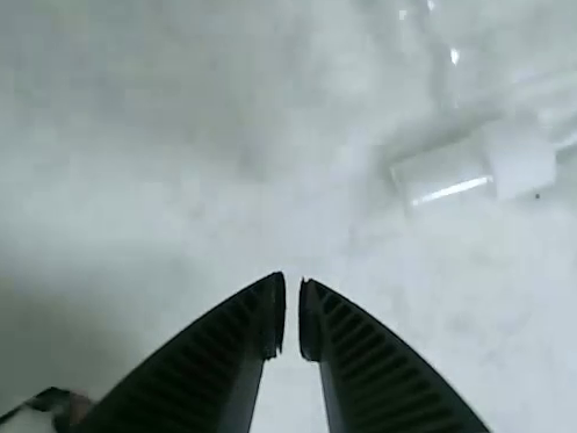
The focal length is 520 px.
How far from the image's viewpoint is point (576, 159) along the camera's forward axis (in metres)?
0.16

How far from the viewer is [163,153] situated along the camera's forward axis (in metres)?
0.16

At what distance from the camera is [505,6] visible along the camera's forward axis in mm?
149

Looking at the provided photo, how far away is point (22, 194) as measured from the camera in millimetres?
168

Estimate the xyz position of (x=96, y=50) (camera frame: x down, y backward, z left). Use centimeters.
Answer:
(-4.7, -15.6, 5.4)

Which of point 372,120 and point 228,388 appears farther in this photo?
point 372,120

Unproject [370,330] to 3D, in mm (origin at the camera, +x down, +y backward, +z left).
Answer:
(25, -113, -18)

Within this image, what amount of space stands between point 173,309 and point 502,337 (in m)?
0.11

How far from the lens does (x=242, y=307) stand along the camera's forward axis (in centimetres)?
12.2

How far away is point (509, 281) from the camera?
0.17m

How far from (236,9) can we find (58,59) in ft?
0.17

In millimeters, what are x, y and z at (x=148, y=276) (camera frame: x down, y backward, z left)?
(20, -175, 46)

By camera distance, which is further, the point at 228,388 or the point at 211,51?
the point at 211,51

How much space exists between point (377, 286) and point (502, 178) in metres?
0.05

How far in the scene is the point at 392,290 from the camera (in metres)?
0.17

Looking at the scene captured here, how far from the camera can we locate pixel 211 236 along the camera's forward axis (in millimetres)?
171

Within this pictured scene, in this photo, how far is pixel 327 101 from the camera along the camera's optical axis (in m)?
0.16

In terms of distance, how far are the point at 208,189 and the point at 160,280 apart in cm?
3.5

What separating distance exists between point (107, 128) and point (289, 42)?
6.0 cm
